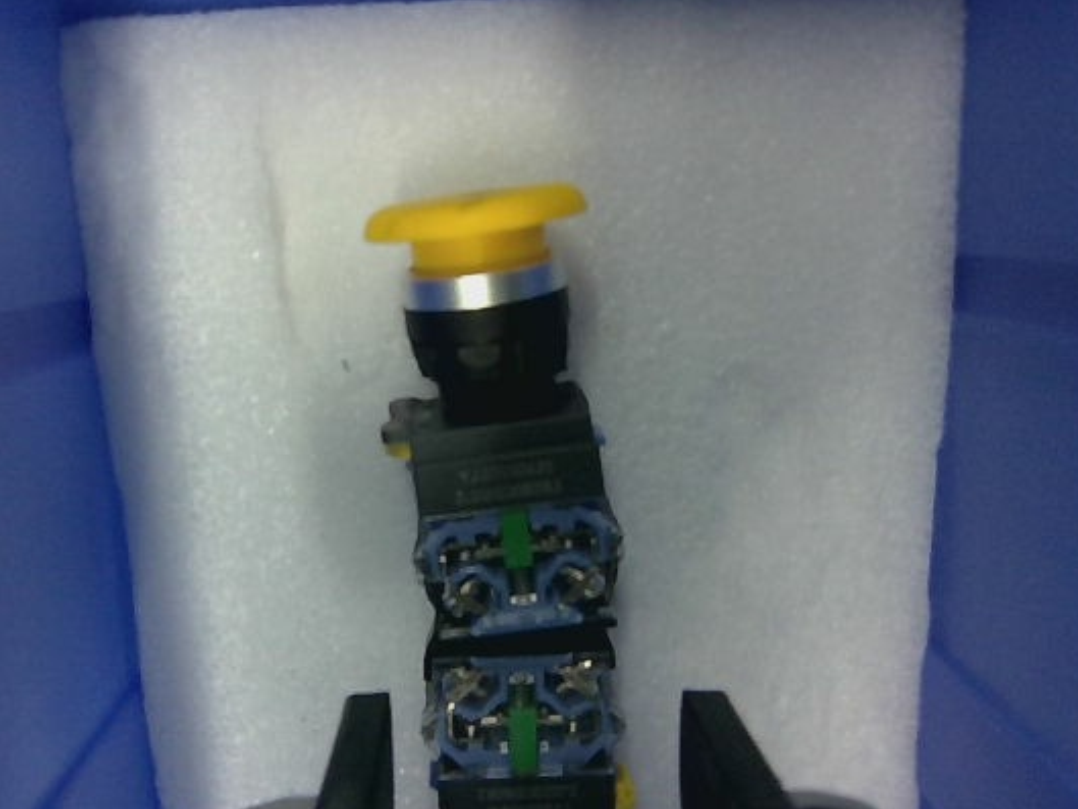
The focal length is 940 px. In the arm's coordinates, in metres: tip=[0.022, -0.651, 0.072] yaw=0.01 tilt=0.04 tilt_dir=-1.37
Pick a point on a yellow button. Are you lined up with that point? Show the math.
Yellow button: pixel (479, 231)
Spot straight below the gripper: (528, 716)
Gap right in the image ~ -0.008 m
Gap up in the image ~ 0.086 m
Image right, in the arm's axes = (cos(yaw), sin(yaw)) = (cos(0.01), sin(0.01)) = (1.000, 0.010)
Image up, in the arm's axes = (-sin(yaw), cos(yaw)) = (-0.010, 1.000)
Move = gap right * image right + gap up * image up = -0.008 * (1.000, 0.010) + 0.086 * (-0.010, 1.000) = (-0.009, 0.086) m
New position = tip + move = (0.022, -0.651) + (-0.009, 0.086) = (0.013, -0.565) m
Distance to move = sqrt((-0.009)**2 + 0.086**2) = 0.086 m
Lined up (within 0.02 m)? 0.086 >= 0.02, so no
